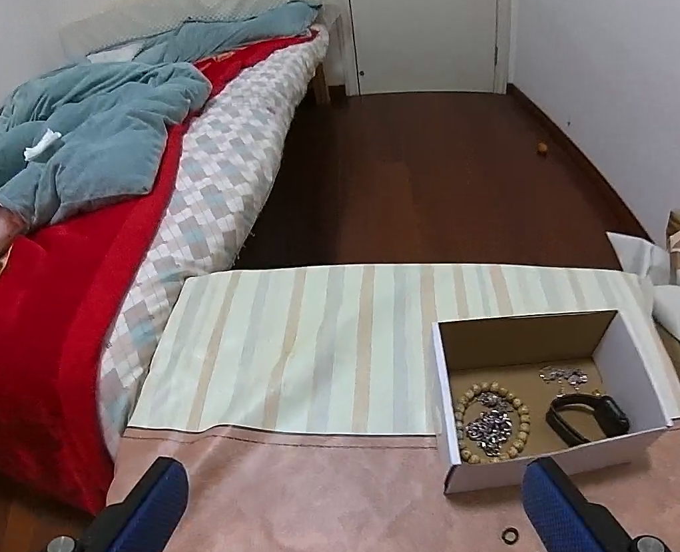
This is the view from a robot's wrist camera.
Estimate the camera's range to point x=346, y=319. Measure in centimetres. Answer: 41.7
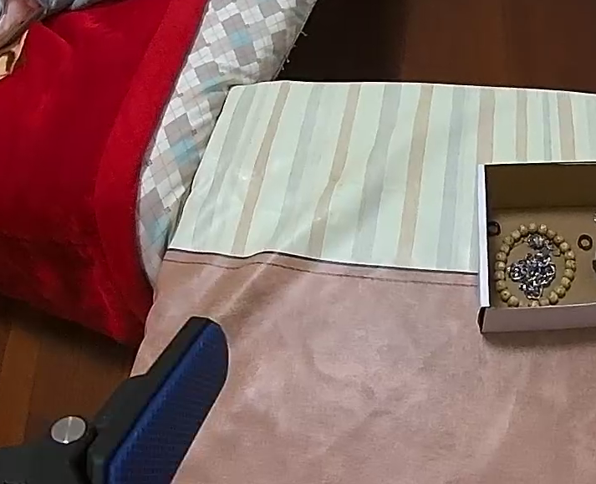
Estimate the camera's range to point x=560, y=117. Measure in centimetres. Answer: 46.0
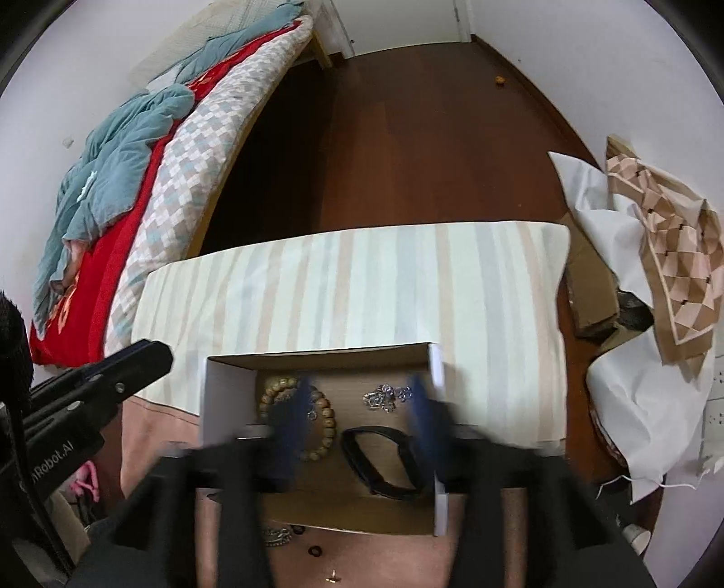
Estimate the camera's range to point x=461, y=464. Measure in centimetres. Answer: 7.0
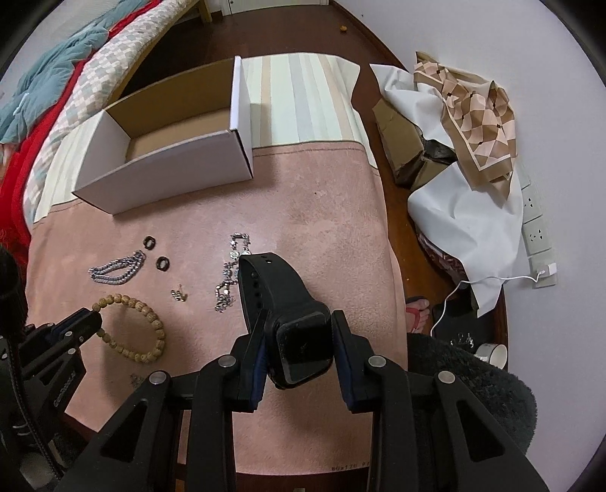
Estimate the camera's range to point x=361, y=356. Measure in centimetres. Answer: 8.4
